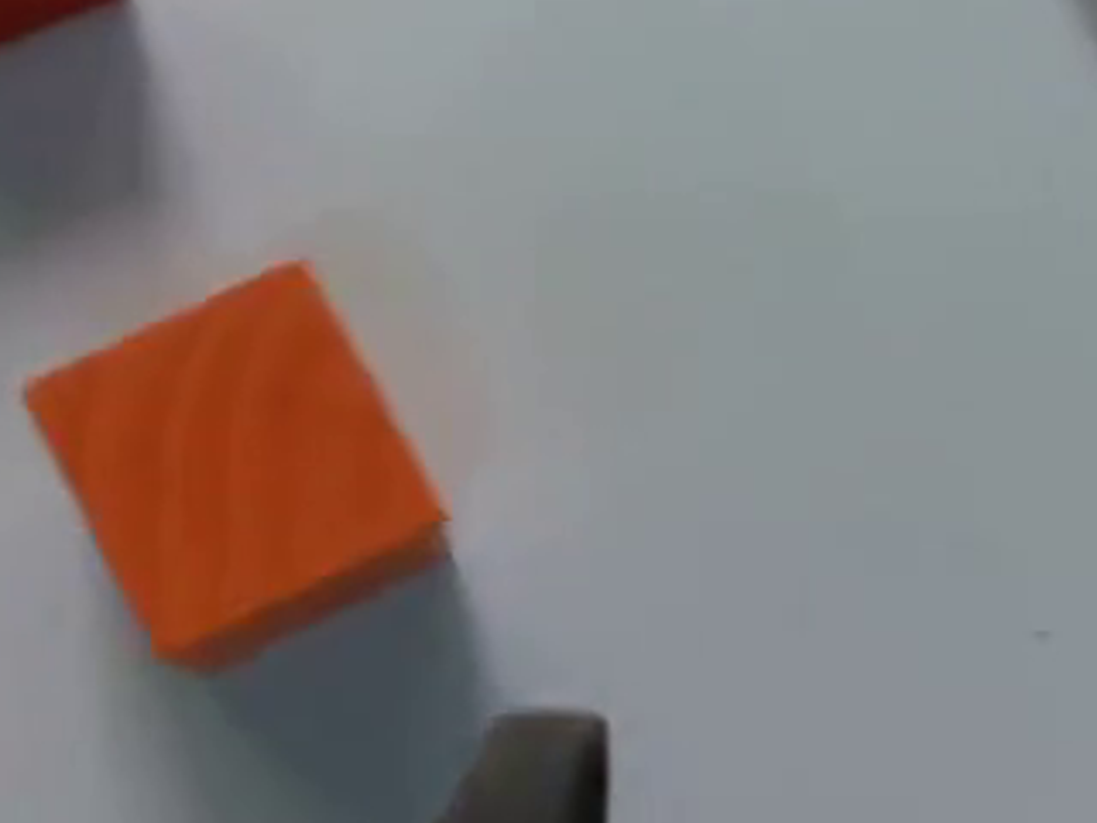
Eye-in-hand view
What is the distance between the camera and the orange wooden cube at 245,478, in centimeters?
Approx. 31.8 cm.
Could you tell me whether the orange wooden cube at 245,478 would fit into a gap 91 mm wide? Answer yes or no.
Yes.
